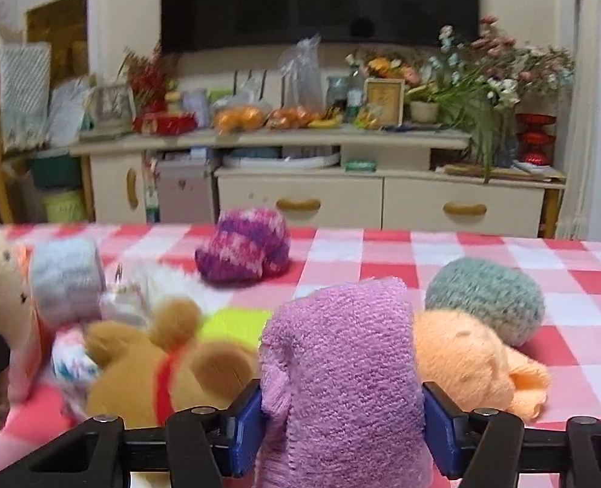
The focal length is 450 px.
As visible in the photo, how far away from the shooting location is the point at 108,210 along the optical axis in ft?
5.17

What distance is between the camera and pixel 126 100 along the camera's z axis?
1606 mm

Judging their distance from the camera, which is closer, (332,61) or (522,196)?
(522,196)

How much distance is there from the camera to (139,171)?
58.53 inches

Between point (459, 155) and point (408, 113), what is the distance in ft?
0.72

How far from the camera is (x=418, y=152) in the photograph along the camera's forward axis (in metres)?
1.34

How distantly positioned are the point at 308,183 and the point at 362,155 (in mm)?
192

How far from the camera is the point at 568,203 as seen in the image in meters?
1.43

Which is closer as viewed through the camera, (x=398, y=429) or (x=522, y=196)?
(x=398, y=429)

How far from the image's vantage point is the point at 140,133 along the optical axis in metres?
1.54

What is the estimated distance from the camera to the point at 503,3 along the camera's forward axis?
51.60 inches

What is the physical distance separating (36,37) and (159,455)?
2272 mm

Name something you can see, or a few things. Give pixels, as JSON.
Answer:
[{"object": "teal knitted ball", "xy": [484, 292]}, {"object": "brown bear", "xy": [169, 371]}, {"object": "orange plush", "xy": [466, 359]}]

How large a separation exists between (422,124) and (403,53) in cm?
28.3

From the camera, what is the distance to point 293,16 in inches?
56.52

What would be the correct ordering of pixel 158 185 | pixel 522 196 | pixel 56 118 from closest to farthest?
pixel 522 196 < pixel 158 185 < pixel 56 118

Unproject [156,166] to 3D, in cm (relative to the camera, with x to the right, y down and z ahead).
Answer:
(-48.5, -26.3, 144.8)

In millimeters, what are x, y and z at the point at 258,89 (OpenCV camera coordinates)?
(-163, -575, 1612)
